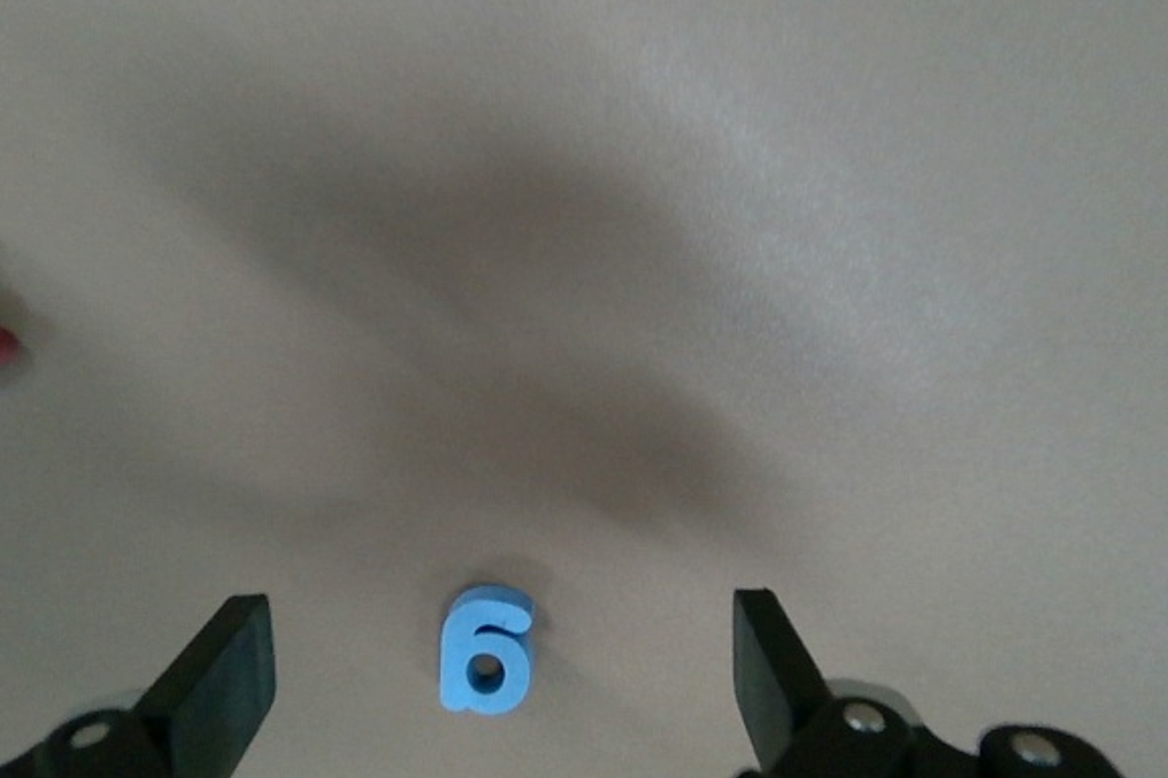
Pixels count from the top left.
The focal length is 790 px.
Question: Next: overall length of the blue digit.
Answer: 3.4 centimeters

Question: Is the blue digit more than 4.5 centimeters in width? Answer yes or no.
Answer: no

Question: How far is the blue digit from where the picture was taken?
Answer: 20.6 centimeters

